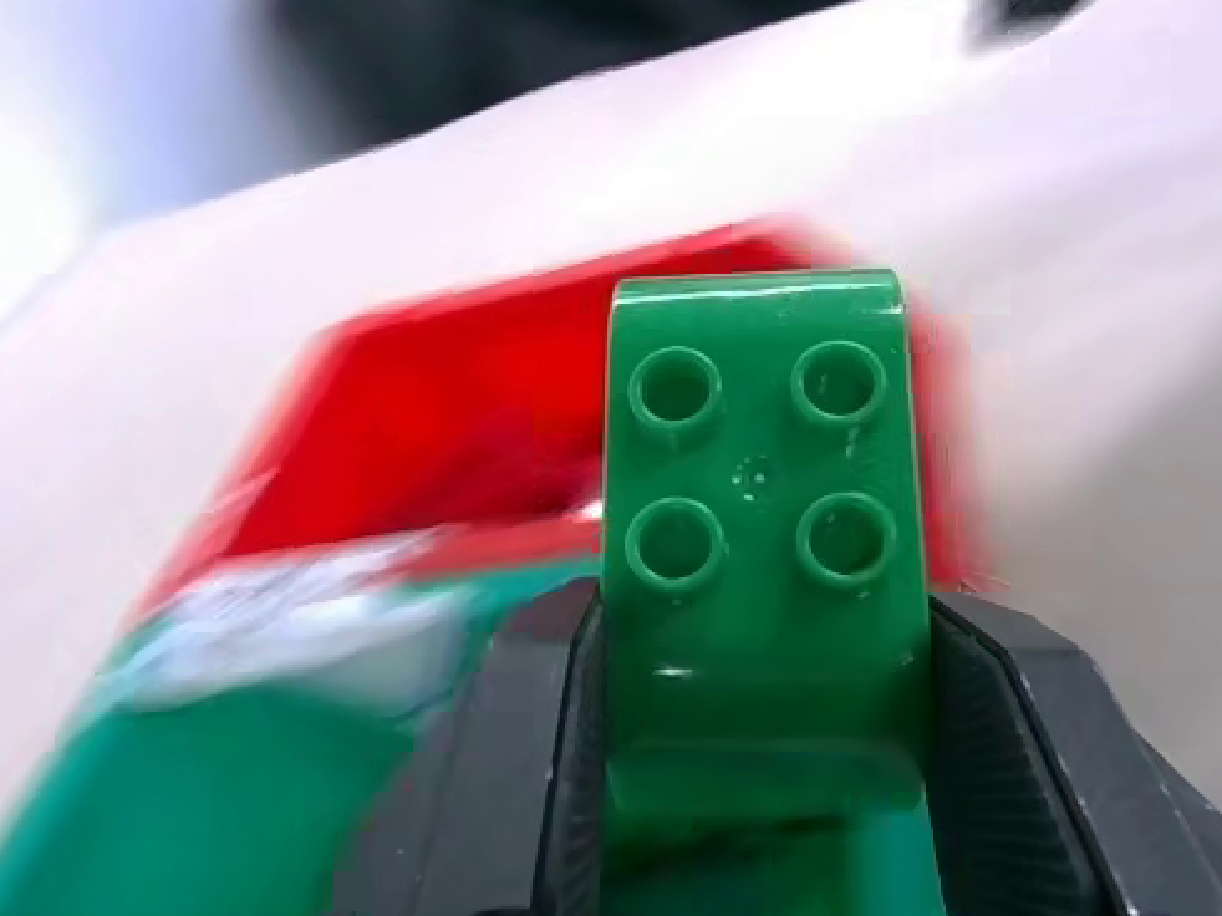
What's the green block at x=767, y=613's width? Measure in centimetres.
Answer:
2.9
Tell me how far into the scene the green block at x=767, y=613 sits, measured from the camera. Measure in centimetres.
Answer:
8.8
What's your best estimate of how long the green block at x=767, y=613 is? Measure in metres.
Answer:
0.053
